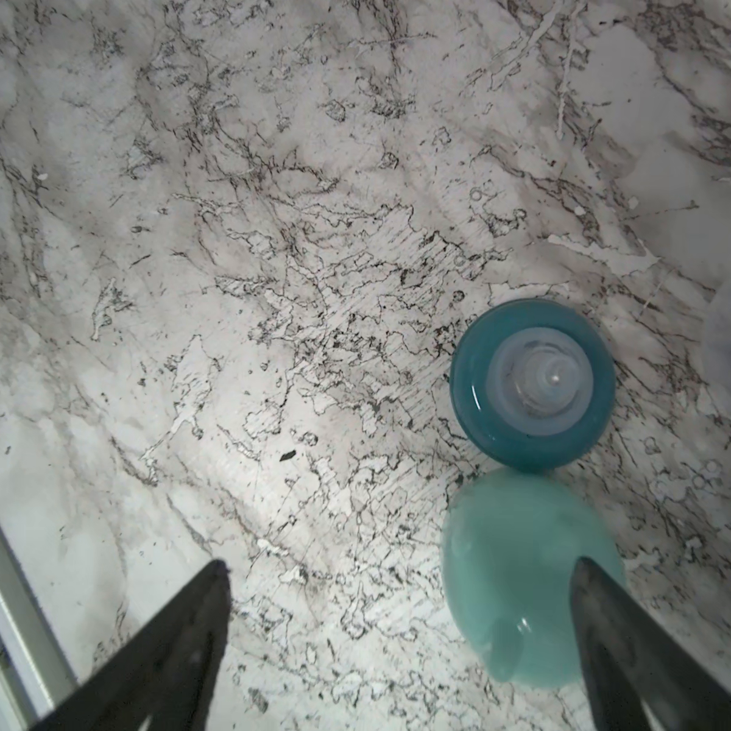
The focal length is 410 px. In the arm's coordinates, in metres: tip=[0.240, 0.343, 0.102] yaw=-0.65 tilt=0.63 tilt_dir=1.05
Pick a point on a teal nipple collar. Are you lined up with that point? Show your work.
Teal nipple collar: at (533, 387)
Where the gripper would land, going straight down: (422, 511)
Error right in the picture ≈ 0.044 m
Error up in the picture ≈ 0.048 m
Picture right, in the arm's axes = (cos(yaw), sin(yaw)) = (cos(-0.65), sin(-0.65)) = (0.796, -0.605)
Picture up, in the arm's axes = (-sin(yaw), cos(yaw)) = (0.605, 0.796)
Move = error right × picture right + error up × picture up = 0.044 × (0.796, -0.605) + 0.048 × (0.605, 0.796) = (0.064, 0.012) m
Target = tip + move = (0.240, 0.343) + (0.064, 0.012) = (0.304, 0.355) m
Length of the move = √(0.064² + 0.012²) = 0.065 m
Lined up (within 0.02 m)? 0.065 ≥ 0.02, so no
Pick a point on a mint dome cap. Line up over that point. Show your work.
Mint dome cap: at (522, 575)
Where the gripper would land, going straight down: (422, 511)
Error right in the picture ≈ 0.035 m
Error up in the picture ≈ -0.010 m
Picture right, in the arm's axes = (cos(yaw), sin(yaw)) = (cos(-0.65), sin(-0.65)) = (0.796, -0.605)
Picture up, in the arm's axes = (-sin(yaw), cos(yaw)) = (0.605, 0.796)
Move = error right × picture right + error up × picture up = 0.035 × (0.796, -0.605) + (-0.010) × (0.605, 0.796) = (0.022, -0.029) m
Target = tip + move = (0.240, 0.343) + (0.022, -0.029) = (0.262, 0.314) m
Length of the move = √(0.022² + (-0.029)²) = 0.036 m
Lined up before moving (within 0.02 m)? 0.036 ≥ 0.02, so no
